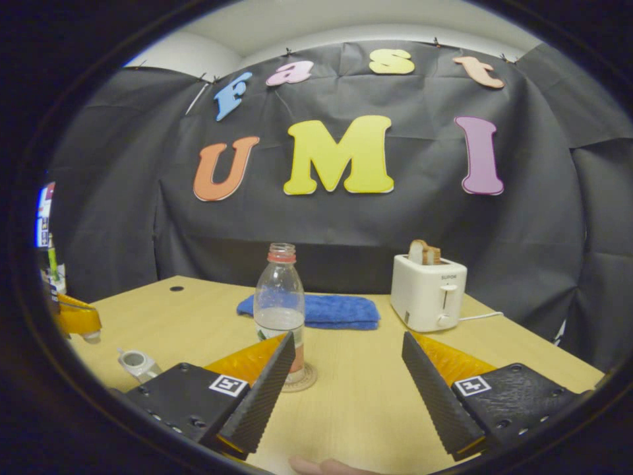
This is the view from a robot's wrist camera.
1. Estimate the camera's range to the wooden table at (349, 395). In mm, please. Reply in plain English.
The distance between the lens and the wooden table at (349, 395) is 209 millimeters.
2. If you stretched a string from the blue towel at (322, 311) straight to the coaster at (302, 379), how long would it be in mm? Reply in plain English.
The real-world distance between the blue towel at (322, 311) and the coaster at (302, 379) is approximately 231 millimeters.
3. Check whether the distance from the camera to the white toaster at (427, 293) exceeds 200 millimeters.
Yep
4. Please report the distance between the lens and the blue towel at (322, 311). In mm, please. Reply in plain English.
From the viewpoint of this photo, the blue towel at (322, 311) is 470 millimeters away.
